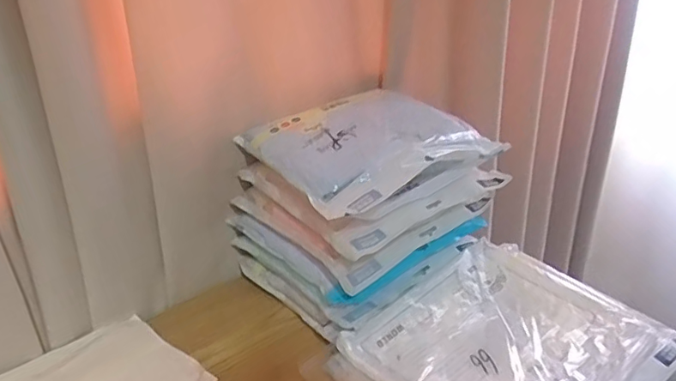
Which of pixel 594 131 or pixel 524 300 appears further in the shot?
pixel 594 131

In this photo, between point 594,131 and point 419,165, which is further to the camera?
point 594,131

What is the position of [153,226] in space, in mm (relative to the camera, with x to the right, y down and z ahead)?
(-247, 48, 704)

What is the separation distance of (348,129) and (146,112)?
0.248 metres

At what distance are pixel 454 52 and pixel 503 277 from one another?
38.6 centimetres

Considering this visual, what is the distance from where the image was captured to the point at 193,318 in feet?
2.473

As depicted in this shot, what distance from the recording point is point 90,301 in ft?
2.239

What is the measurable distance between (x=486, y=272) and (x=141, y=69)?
19.89 inches

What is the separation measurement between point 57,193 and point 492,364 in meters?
0.524

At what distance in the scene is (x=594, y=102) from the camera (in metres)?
1.066

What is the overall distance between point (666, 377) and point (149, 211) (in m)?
0.639

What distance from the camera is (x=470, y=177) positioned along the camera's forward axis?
0.707 metres

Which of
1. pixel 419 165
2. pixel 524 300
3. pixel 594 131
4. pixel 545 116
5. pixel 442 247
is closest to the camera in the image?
pixel 419 165

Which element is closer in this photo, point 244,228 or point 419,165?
point 419,165

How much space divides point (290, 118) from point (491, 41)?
0.355m

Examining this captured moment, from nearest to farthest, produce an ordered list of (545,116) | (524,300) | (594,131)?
(524,300) → (545,116) → (594,131)

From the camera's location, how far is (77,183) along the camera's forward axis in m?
0.602

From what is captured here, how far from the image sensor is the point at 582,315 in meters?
0.647

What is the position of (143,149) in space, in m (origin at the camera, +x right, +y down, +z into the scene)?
(-0.238, -0.050, 0.645)

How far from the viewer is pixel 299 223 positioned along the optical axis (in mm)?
678

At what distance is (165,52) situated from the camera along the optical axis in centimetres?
61.7

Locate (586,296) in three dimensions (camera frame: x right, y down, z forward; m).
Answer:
(0.314, 0.134, 0.667)

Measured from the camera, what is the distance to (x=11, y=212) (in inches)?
22.49
